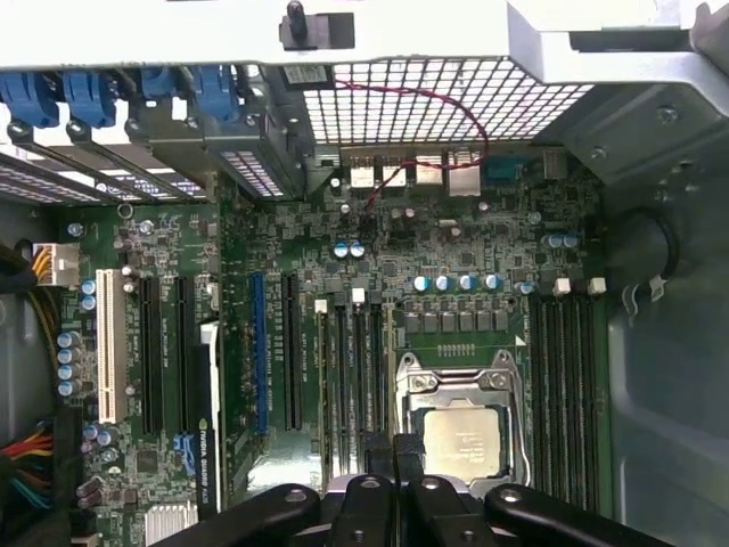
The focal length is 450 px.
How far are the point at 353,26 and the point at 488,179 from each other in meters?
0.166

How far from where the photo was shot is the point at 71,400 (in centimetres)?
25.7

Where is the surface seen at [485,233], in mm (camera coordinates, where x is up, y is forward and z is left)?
(28, 267, -73)

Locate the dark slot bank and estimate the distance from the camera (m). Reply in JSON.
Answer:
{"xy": [351, 377], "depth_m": 0.262}

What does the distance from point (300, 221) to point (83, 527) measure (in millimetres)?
212

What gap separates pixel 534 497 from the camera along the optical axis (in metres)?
0.107

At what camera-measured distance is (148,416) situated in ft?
0.836

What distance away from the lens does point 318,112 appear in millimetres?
187

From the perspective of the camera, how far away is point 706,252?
0.628 ft

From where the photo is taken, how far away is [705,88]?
134 mm

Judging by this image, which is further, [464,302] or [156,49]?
[464,302]

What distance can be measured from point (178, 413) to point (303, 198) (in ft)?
0.473

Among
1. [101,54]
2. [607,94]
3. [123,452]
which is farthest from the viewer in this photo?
[123,452]

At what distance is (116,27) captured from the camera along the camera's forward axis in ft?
0.375

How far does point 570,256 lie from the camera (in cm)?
26.8

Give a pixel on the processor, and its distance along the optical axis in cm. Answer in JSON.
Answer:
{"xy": [461, 438], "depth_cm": 25.6}

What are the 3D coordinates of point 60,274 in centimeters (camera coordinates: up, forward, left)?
(0.3, 24.4, 16.4)

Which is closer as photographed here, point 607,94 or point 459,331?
point 607,94

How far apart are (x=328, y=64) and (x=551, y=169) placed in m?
0.168
